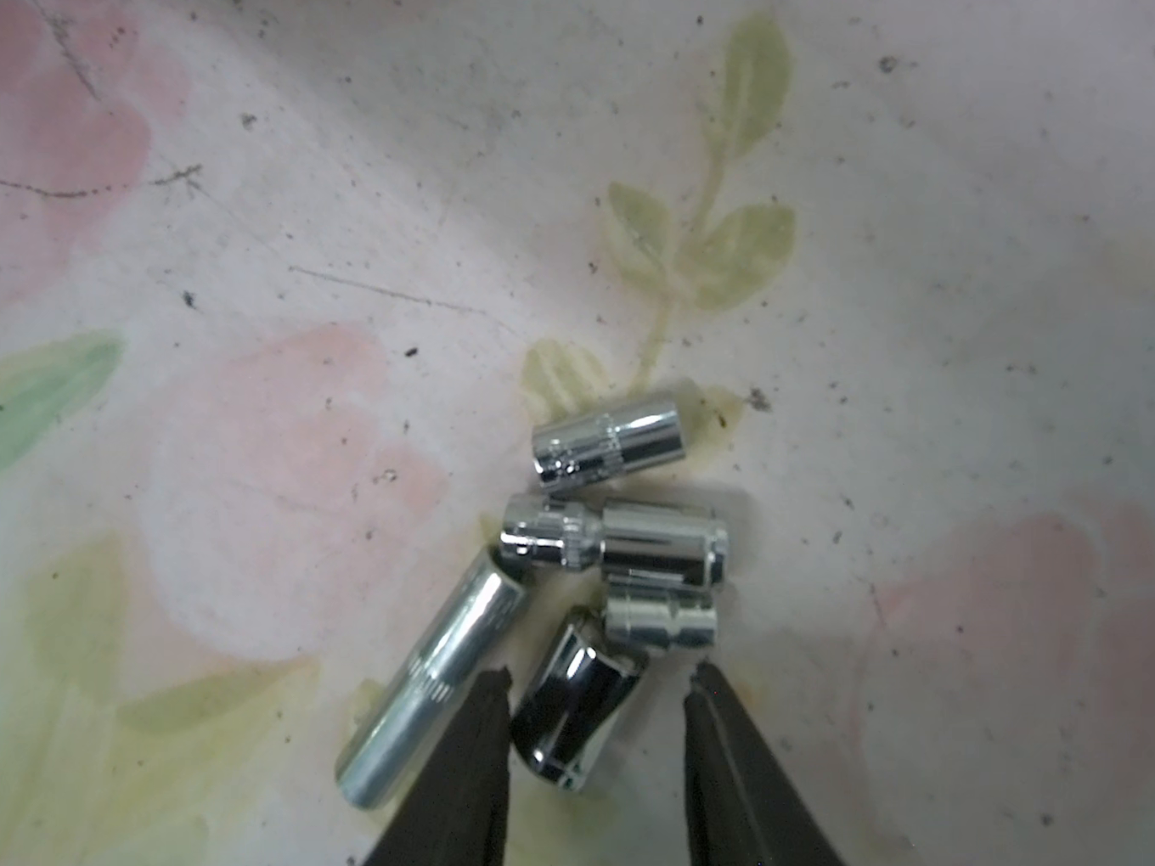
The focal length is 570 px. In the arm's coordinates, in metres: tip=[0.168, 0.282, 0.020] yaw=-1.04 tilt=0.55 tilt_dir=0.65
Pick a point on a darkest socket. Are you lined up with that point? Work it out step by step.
Darkest socket: at (571, 713)
Where the gripper would land: (593, 702)
Error right in the picture ≈ -0.003 m
Error up in the picture ≈ -0.001 m
Picture right, in the arm's axes = (cos(yaw), sin(yaw)) = (cos(-1.04), sin(-1.04)) = (0.506, -0.862)
Picture up, in the arm's axes = (-sin(yaw), cos(yaw)) = (0.862, 0.506)
Move = error right * picture right + error up * picture up = -0.003 * (0.506, -0.862) + (-0.001) * (0.862, 0.506) = (-0.002, 0.002) m
New position = tip + move = (0.168, 0.282) + (-0.002, 0.002) = (0.166, 0.284) m
Length of the move = sqrt((-0.002)^2 + 0.002^2) = 0.003 m
Lined up (within 0.02 m)? 0.003 < 0.02, so yes
